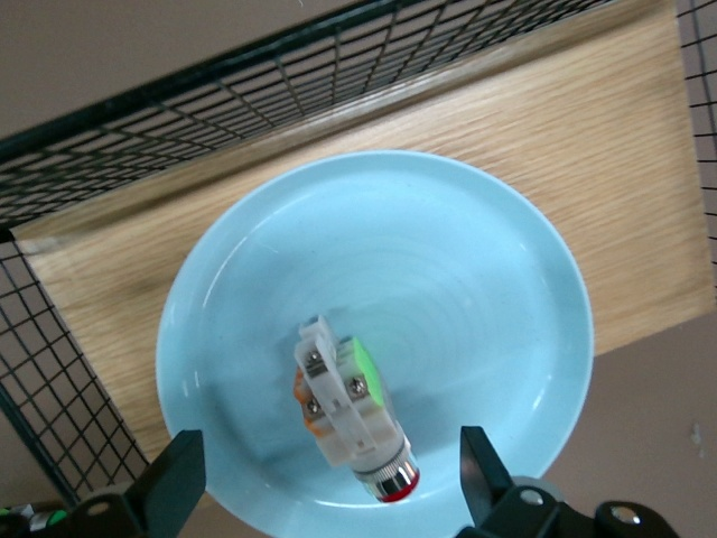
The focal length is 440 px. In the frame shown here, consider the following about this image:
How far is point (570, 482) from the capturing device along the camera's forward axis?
1.420 ft

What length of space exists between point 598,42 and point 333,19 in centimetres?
14.7

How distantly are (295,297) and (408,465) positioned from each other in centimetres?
8.6

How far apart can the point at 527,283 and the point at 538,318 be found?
0.062 ft

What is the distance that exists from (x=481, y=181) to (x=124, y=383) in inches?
7.12

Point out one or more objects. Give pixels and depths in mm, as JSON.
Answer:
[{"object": "plate", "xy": [447, 281], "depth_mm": 197}, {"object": "red button", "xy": [347, 409], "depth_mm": 164}]

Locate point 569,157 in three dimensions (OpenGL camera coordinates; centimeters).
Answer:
(9.2, 5.1, -19.1)

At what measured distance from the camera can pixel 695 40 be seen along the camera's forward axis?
312 millimetres

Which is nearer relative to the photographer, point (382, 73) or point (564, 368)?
point (382, 73)

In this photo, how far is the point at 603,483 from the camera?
437 millimetres

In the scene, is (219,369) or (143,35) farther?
(143,35)

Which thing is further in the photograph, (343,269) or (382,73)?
(343,269)

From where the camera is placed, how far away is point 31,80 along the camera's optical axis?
0.991 ft

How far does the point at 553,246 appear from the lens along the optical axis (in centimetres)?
18.6

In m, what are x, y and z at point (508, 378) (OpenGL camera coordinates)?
(0.071, -0.051, -0.210)

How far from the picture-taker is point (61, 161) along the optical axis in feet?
0.370

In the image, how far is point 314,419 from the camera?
16.6cm

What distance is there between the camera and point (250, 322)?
19.2 centimetres
